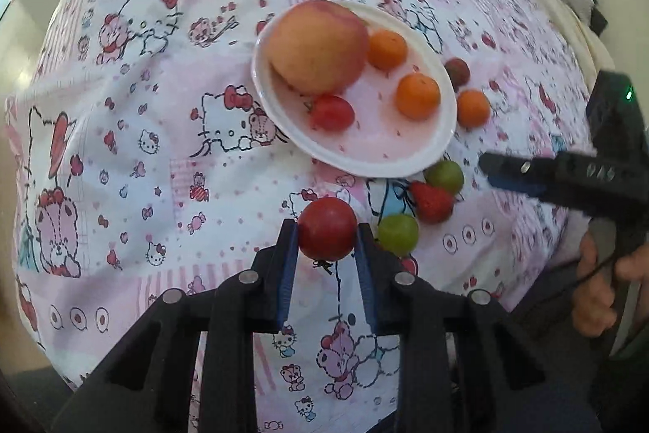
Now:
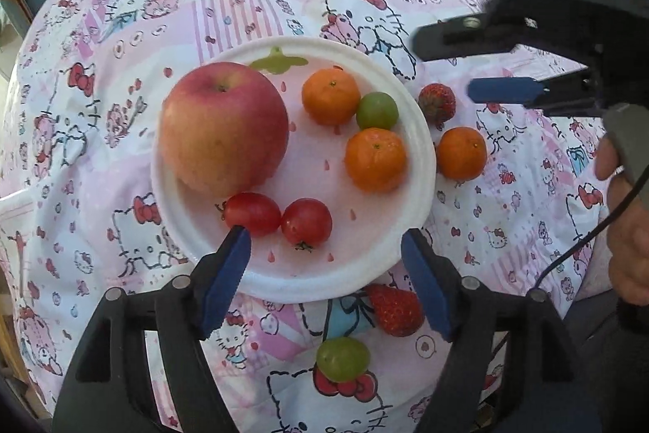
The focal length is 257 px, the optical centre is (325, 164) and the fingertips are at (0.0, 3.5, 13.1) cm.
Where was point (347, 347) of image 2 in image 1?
[405, 220]
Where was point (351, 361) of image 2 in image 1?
[408, 232]
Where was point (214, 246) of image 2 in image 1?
[303, 131]
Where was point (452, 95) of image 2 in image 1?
[468, 70]
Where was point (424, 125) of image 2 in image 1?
[449, 83]
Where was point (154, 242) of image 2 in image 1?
[238, 126]
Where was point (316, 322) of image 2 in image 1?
[376, 203]
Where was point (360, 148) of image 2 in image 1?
[411, 82]
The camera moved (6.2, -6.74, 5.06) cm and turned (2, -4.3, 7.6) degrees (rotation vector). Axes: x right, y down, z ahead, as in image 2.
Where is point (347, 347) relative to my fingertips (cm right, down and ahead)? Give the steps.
Same point in image 1: (405, 220)
Lens distortion: too large to triangulate
Depth ≈ 11.8 cm
Right of the camera ≈ 1.2 cm
Down from the camera ≈ 10.3 cm
From the fingertips = (right, down, depth) − fingertips = (1.2, 10.3, 11.8) − (0.0, 3.5, 13.1) = (1.2, 6.8, -1.3) cm
Would closing now pinch that exact spot? no
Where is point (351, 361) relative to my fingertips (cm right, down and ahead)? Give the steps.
Same point in image 1: (408, 232)
Lens distortion: too large to triangulate
Depth ≈ 11.2 cm
Right of the camera ≈ 1.5 cm
Down from the camera ≈ 10.9 cm
From the fingertips = (right, down, depth) − fingertips = (1.5, 10.9, 11.2) − (0.0, 3.5, 13.1) = (1.5, 7.4, -1.9) cm
Would closing now pinch that exact spot? no
